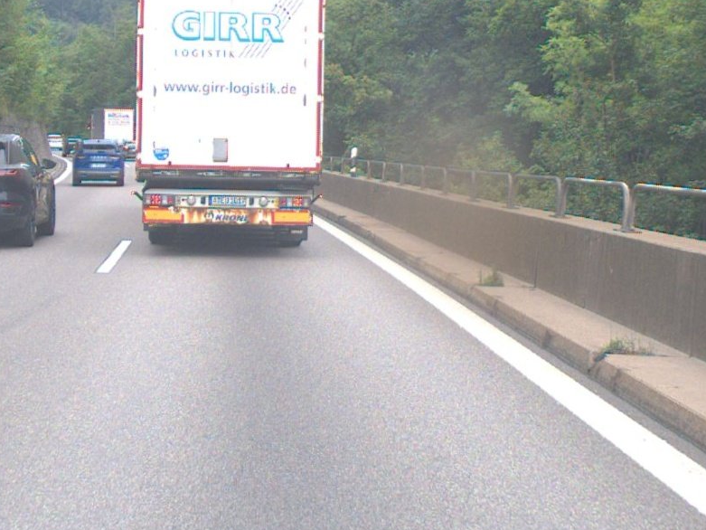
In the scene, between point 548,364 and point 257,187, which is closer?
point 548,364

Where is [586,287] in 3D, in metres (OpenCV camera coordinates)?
(2.13, 0.19, 13.53)

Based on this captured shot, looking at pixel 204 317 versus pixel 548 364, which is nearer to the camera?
pixel 548 364

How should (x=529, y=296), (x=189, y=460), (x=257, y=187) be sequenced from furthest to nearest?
(x=257, y=187) > (x=529, y=296) > (x=189, y=460)

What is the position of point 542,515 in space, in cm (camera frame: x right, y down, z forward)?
(81, 102, 642)

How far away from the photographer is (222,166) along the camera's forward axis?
1926 centimetres

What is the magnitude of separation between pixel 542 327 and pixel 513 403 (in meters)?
2.84

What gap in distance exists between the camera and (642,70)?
32187 mm

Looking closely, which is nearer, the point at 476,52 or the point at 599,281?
the point at 599,281

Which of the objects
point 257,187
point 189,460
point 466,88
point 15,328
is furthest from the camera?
point 466,88

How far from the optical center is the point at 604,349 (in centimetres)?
1039

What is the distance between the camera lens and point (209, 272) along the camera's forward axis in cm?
1791

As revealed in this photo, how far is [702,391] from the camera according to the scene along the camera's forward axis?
8.80 m

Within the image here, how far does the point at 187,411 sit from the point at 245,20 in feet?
36.8

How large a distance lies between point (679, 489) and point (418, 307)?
756 centimetres

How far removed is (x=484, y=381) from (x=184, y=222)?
10.2 metres

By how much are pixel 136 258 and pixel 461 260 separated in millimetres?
4504

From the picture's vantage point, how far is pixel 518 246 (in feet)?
54.3

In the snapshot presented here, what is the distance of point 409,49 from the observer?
204 feet

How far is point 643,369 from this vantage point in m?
9.53

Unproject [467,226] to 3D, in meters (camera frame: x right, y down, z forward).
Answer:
(1.54, -0.50, 19.84)

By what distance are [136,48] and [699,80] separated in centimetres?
1579

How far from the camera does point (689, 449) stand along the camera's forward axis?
7862 millimetres
